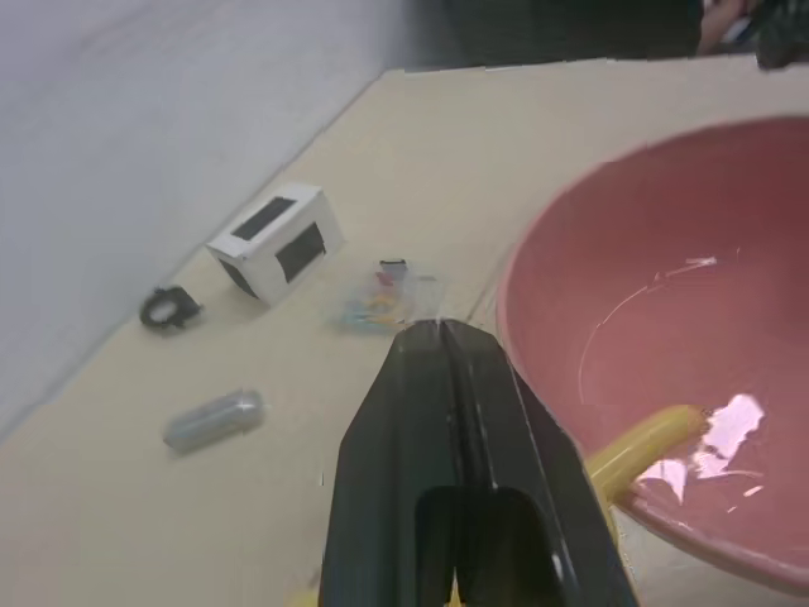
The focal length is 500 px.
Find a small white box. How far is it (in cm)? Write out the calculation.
Location: (287, 230)
Edges: (250, 205), (310, 271)
Size in pixels = sqrt((310 - 250)^2 + (271 - 205)^2) = 89 px
True size: about 9.2 cm
Distance from the camera = focal length * true size / size in pixels = 500 * 9.2 / 89 = 51.7 cm
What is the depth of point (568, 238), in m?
0.20
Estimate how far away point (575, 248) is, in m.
0.20
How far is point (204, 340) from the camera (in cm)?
49.4
